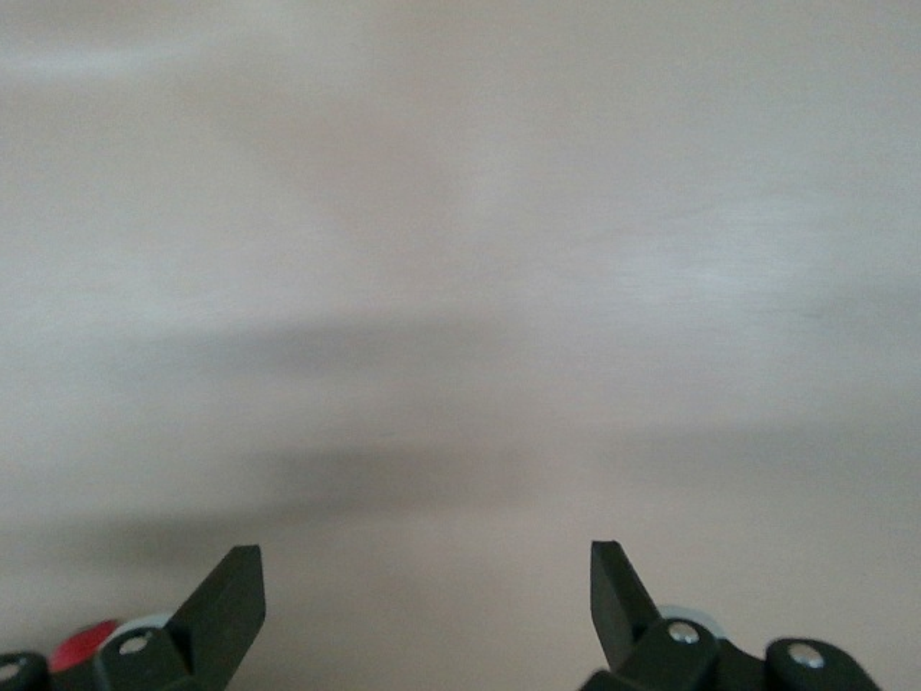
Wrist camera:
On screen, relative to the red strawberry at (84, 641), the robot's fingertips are higher.
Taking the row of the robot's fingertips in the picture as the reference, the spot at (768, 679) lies below it.
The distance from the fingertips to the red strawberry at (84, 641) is 30.7 centimetres.
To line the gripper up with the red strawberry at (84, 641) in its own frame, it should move 22.0 centimetres to the left and 13.9 centimetres down.
